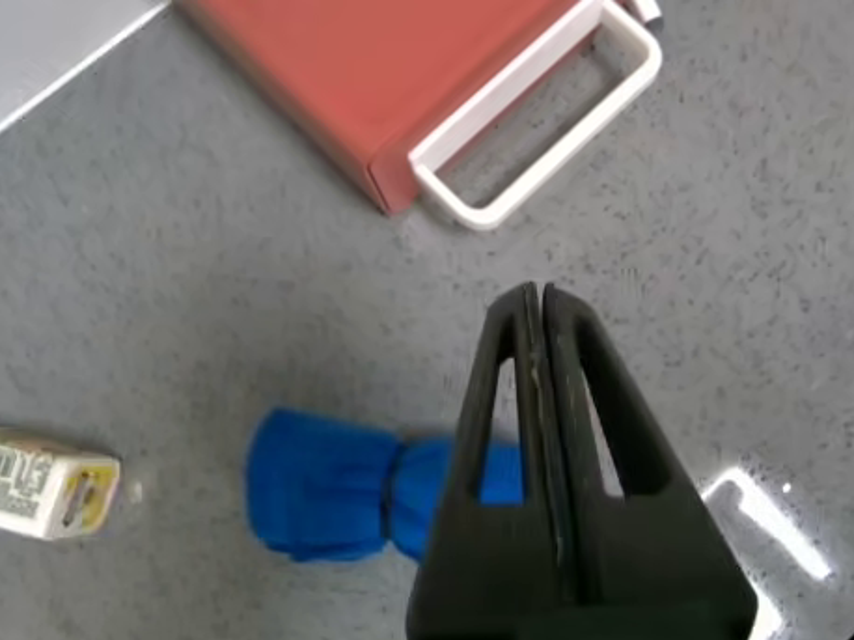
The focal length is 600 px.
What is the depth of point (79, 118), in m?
0.381
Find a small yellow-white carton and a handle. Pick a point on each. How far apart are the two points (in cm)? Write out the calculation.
Small yellow-white carton: at (12, 482), depth ≈ 29.8 cm
Handle: at (537, 122), depth ≈ 37.2 cm
Difference in the image plane ≈ 33.8 cm
Depth difference = 37.2 − 29.8 = 7.4 cm
Straight-line distance = √(difference in the image plane² + depth difference²) = √(33.8² + 7.4²) = 34.6 cm
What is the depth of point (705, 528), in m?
0.076
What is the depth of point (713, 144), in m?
0.366
